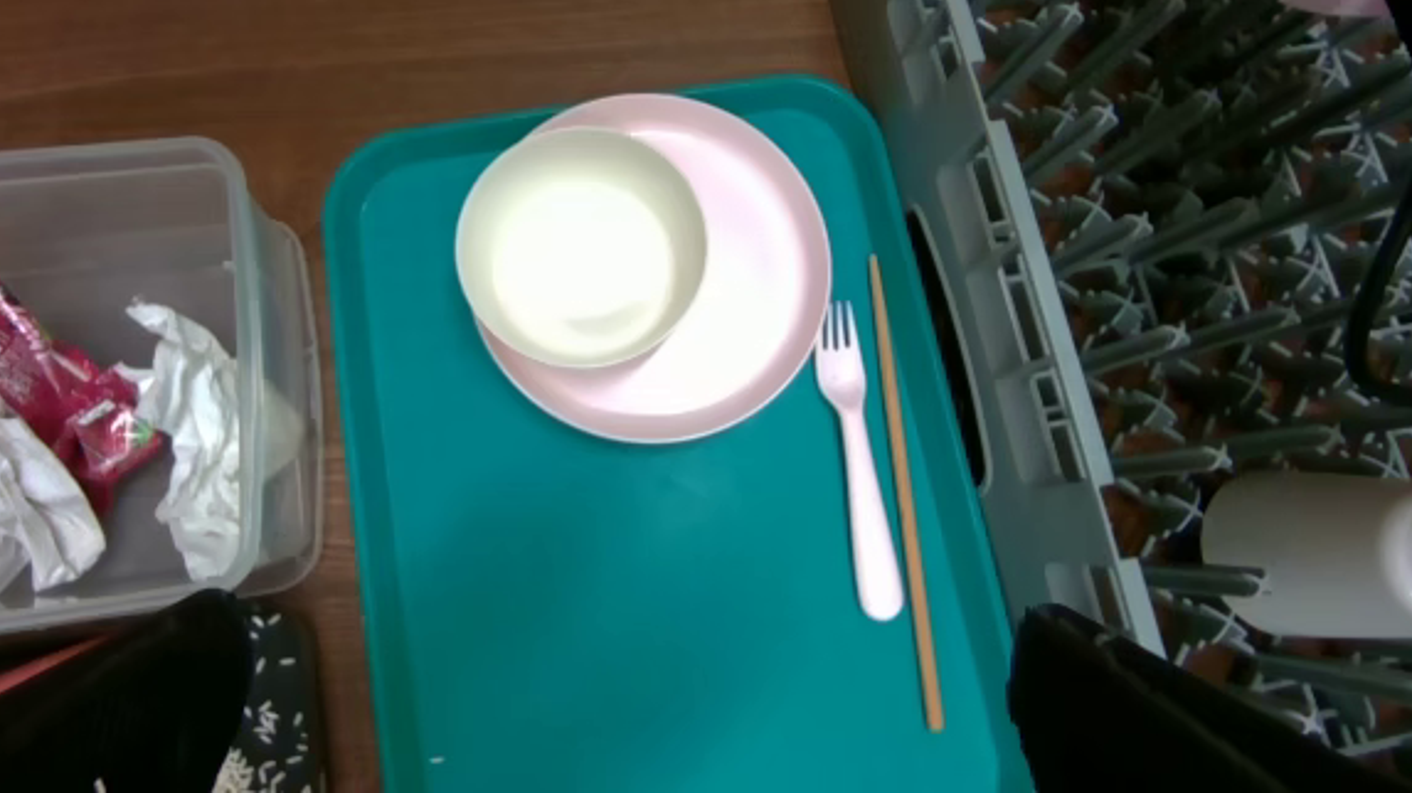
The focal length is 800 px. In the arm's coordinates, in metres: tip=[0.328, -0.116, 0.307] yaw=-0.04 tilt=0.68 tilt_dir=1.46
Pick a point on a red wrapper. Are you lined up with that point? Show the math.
Red wrapper: at (13, 363)
Where the gripper would land if lowered vertically: (588, 558)
Offset right in the image ≈ -0.258 m
Offset up in the image ≈ 0.082 m
Image right, in the arm's axes = (cos(yaw), sin(yaw)) = (cos(-0.04), sin(-0.04)) = (0.999, -0.040)
Image up, in the arm's axes = (-sin(yaw), cos(yaw)) = (0.040, 0.999)
Move = offset right × image right + offset up × image up = -0.258 × (0.999, -0.040) + 0.082 × (0.040, 0.999) = (-0.254, 0.092) m
New position = tip + move = (0.328, -0.116) + (-0.254, 0.092) = (0.074, -0.024) m
Distance to move = √((-0.254)² + 0.092²) = 0.270 m
Lined up (within 0.02 m)? 0.270 ≥ 0.02, so no
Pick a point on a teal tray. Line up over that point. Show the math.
Teal tray: at (580, 621)
Where the gripper would land if lowered vertically: (588, 558)
Offset right in the image ≈ -0.004 m
Offset up in the image ≈ -0.030 m
Image right, in the arm's axes = (cos(yaw), sin(yaw)) = (cos(-0.04), sin(-0.04)) = (0.999, -0.040)
Image up, in the arm's axes = (-sin(yaw), cos(yaw)) = (0.040, 0.999)
Move = offset right × image right + offset up × image up = -0.004 × (0.999, -0.040) + (-0.030) × (0.040, 0.999) = (-0.005, -0.030) m
New position = tip + move = (0.328, -0.116) + (-0.005, -0.030) = (0.323, -0.146) m
Distance to move = √((-0.005)² + (-0.030)²) = 0.030 m
Lined up before moving (within 0.02 m)? 0.030 ≥ 0.02, so no
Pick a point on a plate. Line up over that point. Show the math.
Plate: at (742, 328)
Where the gripper would land if lowered vertically: (588, 558)
Offset right in the image ≈ 0.077 m
Offset up in the image ≈ 0.118 m
Image right, in the arm's axes = (cos(yaw), sin(yaw)) = (cos(-0.04), sin(-0.04)) = (0.999, -0.040)
Image up, in the arm's axes = (-sin(yaw), cos(yaw)) = (0.040, 0.999)
Move = offset right × image right + offset up × image up = 0.077 × (0.999, -0.040) + 0.118 × (0.040, 0.999) = (0.082, 0.115) m
New position = tip + move = (0.328, -0.116) + (0.082, 0.115) = (0.410, -0.001) m
Distance to move = √(0.082² + 0.115²) = 0.141 m
Lined up before moving (within 0.02 m)? 0.141 ≥ 0.02, so no
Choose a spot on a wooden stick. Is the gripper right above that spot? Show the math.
Wooden stick: at (903, 498)
Where the gripper would land if lowered vertically: (588, 558)
Offset right in the image ≈ 0.158 m
Offset up in the image ≈ 0.031 m
Image right, in the arm's axes = (cos(yaw), sin(yaw)) = (cos(-0.04), sin(-0.04)) = (0.999, -0.040)
Image up, in the arm's axes = (-sin(yaw), cos(yaw)) = (0.040, 0.999)
Move = offset right × image right + offset up × image up = 0.158 × (0.999, -0.040) + 0.031 × (0.040, 0.999) = (0.159, 0.025) m
New position = tip + move = (0.328, -0.116) + (0.159, 0.025) = (0.487, -0.091) m
Distance to move = √(0.159² + 0.025²) = 0.161 m
Lined up (within 0.02 m)? 0.161 ≥ 0.02, so no
